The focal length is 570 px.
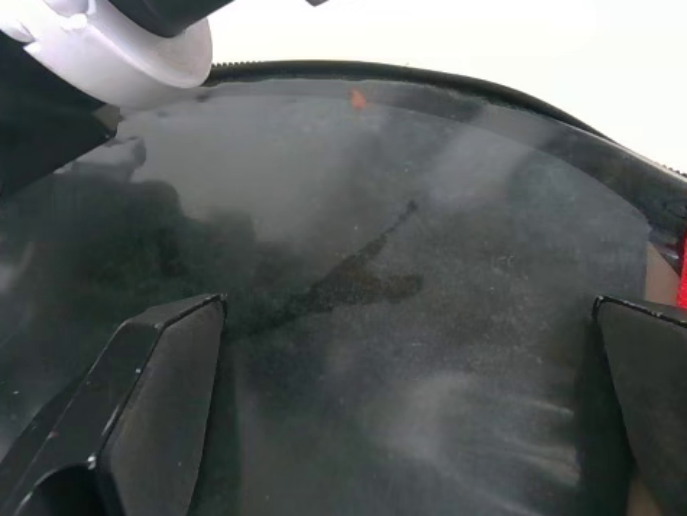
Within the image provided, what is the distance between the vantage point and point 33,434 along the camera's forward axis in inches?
2.46

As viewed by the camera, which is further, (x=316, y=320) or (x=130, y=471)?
(x=316, y=320)

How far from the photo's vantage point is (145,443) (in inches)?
2.64

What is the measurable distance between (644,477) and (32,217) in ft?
0.418

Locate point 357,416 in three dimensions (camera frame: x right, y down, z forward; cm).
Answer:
(0.2, 2.7, 9.6)

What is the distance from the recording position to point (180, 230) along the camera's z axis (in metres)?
0.127

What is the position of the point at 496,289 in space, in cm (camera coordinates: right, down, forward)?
(3.0, 0.6, 10.9)

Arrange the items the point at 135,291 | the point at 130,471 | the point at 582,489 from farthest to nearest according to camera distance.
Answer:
the point at 135,291
the point at 582,489
the point at 130,471

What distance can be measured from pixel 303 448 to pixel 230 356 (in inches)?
0.88

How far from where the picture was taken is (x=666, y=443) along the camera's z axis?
77mm

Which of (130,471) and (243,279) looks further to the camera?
(243,279)

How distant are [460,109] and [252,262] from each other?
64 millimetres

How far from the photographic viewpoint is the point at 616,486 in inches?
3.44

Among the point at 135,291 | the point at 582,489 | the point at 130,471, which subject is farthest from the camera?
the point at 135,291

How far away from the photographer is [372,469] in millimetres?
91

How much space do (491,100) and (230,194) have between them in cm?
6.7

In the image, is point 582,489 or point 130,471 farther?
point 582,489

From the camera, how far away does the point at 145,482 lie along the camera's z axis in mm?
67

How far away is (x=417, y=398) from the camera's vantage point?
0.098m

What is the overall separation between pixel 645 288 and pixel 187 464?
0.088m

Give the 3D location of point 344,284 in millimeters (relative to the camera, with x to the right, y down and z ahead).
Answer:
(0, 5, 113)

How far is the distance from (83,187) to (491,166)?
93 mm

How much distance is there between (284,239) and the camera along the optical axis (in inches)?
4.83
